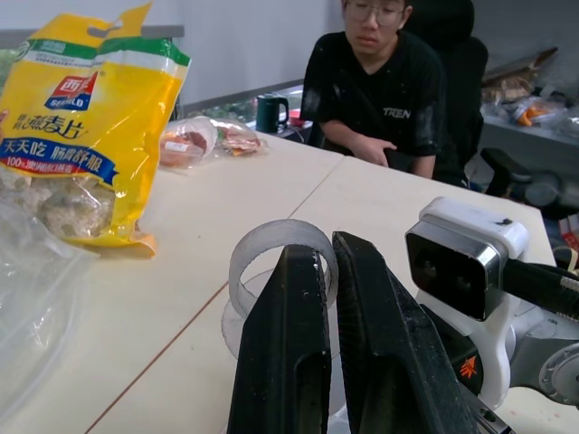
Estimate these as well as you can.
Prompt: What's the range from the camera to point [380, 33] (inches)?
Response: Depth: 35.4 inches.

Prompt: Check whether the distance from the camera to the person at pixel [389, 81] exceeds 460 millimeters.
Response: yep

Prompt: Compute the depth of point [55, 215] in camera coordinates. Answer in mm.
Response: Roughly 384 millimeters.

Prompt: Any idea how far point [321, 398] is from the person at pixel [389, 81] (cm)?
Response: Around 106.5 centimeters.

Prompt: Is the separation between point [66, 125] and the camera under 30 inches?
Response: yep

